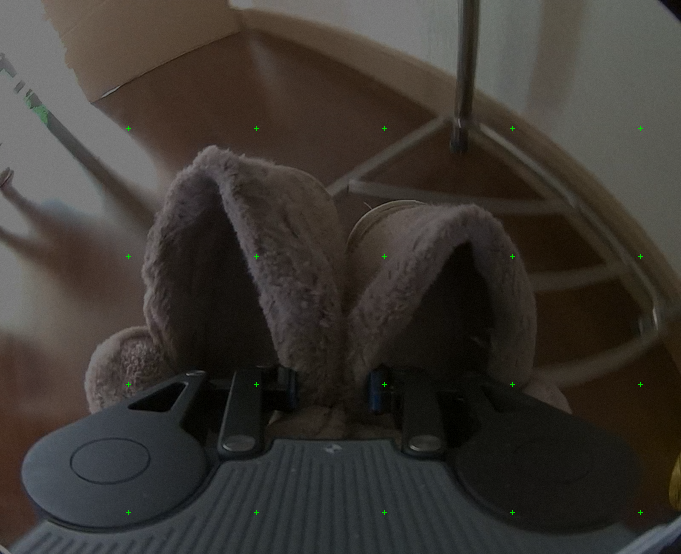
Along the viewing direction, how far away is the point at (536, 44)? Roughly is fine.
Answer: 196 mm
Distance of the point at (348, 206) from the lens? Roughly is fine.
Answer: 377 mm
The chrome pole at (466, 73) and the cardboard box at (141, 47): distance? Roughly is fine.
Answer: 1108 mm
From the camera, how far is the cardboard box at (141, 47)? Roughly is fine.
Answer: 752 mm
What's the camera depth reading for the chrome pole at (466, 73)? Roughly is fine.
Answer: 273 mm
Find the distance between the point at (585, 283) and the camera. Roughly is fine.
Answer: 285 mm
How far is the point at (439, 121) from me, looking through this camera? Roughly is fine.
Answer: 400 mm
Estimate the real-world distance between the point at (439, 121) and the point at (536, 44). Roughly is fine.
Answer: 209 mm
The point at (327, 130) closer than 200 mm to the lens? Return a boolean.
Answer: false
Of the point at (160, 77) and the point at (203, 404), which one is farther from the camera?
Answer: the point at (160, 77)
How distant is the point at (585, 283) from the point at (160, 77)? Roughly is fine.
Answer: 1129 mm
